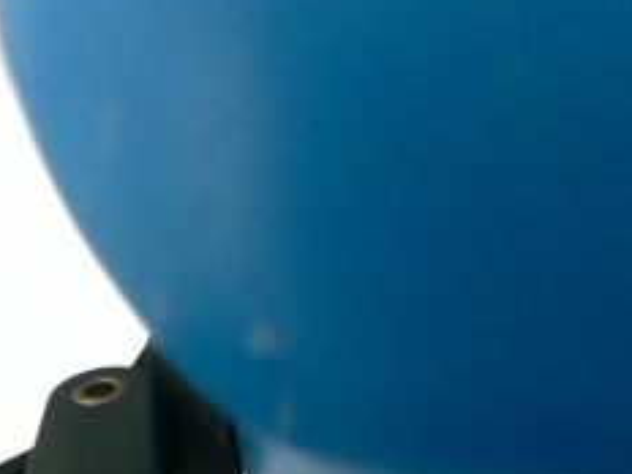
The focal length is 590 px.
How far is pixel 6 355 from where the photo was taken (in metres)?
0.207

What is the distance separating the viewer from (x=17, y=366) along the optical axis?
0.204 m

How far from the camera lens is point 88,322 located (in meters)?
0.215

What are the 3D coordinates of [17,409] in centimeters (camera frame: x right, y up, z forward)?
(-9.4, -5.5, 19.1)

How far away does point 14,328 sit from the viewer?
216 mm

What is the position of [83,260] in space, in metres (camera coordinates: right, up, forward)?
(-0.091, -0.009, 0.239)

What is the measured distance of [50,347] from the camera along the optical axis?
208 millimetres

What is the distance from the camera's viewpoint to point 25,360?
0.205 meters

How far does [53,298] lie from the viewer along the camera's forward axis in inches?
8.88

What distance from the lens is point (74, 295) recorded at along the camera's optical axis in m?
0.225

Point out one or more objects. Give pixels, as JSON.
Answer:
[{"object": "bottle", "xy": [483, 170]}]
